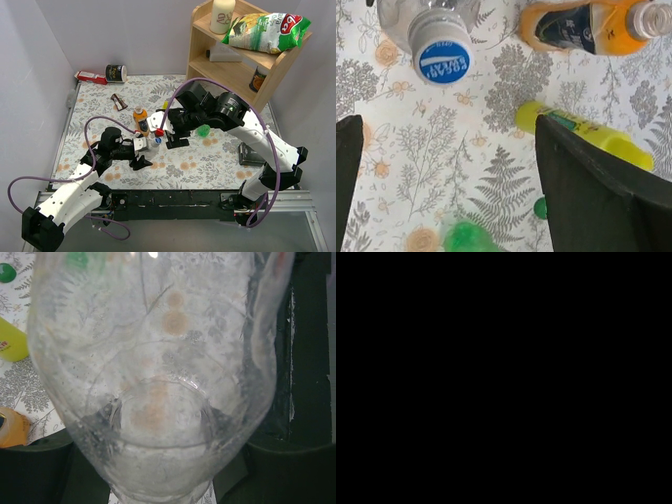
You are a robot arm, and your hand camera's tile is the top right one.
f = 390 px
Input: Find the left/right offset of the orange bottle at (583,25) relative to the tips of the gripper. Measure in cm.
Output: right: 13.3
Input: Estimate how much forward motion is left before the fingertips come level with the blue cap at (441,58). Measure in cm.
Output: 4.2
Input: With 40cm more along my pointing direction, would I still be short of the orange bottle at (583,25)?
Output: no
